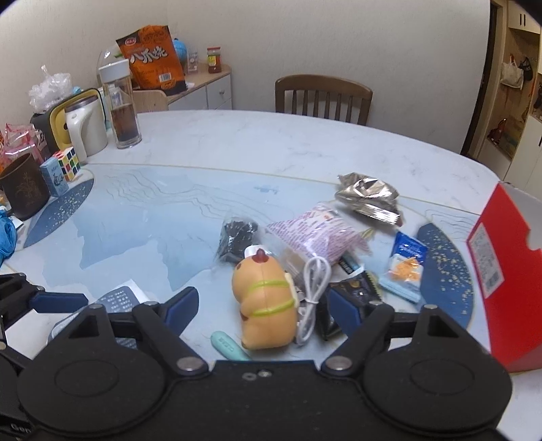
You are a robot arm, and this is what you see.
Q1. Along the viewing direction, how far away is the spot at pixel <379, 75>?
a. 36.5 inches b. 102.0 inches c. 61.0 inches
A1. a.

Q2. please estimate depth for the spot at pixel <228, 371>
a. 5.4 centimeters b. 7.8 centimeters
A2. a.

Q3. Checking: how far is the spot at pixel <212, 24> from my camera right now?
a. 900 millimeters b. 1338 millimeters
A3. a.

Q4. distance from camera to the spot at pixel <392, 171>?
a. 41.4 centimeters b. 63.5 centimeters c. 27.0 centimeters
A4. a.

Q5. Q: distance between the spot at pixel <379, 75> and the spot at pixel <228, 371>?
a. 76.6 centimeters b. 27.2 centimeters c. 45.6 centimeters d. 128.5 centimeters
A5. d.

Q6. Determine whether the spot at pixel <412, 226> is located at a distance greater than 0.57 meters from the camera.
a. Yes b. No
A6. b.

